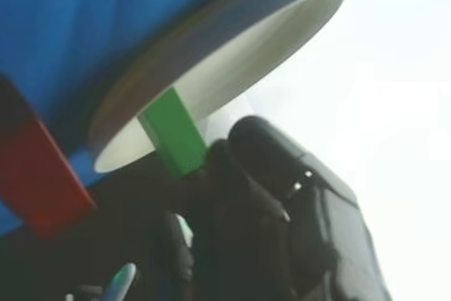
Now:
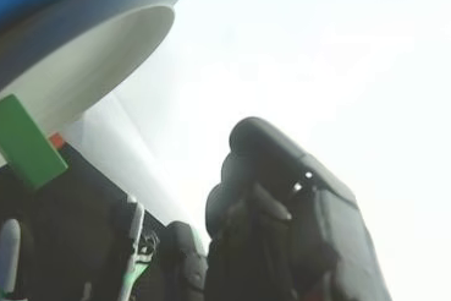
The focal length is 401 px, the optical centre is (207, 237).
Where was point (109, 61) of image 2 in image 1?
[259, 54]
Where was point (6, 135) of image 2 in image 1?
[163, 122]
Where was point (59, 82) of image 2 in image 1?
[209, 74]
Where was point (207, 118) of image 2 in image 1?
[341, 116]
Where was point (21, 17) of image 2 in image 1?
[207, 2]
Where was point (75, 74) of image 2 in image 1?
[224, 66]
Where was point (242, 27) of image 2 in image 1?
[398, 19]
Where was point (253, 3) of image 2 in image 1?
out of view
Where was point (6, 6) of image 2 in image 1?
out of view
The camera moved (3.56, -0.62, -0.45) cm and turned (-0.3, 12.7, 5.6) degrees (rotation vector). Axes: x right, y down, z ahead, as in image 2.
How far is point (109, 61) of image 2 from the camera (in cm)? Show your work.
In image 1: (259, 54)
Lens distortion: small
Corrected for the turn = (259, 54) rotated by (0.3, -12.7, -5.6) degrees = (152, 51)
Parallax in x = 152 - 109 = 43 px
Pixels from centre = 152 - 207 = -55 px
Depth = (focal length · move right - pixels from centre · move ahead) / parallax = (401 · 3.56 - (-55) · (-0.45)) / 43 = (1427.56 - 24.75) / 43 = 1402.81 / 43 = 32.6 cm
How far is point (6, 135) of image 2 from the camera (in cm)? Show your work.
In image 1: (163, 122)
Lens distortion: small
Corrected for the turn = (163, 122) rotated by (0.3, -12.7, -5.6) degrees = (57, 123)
Parallax in x = 57 - 6 = 51 px
Pixels from centre = 57 - 207 = -150 px
Depth = (focal length · move right - pixels from centre · move ahead) / parallax = (401 · 3.56 - (-150) · (-0.45)) / 51 = (1427.56 - 67.5) / 51 = 1360.06 / 51 = 26.7 cm
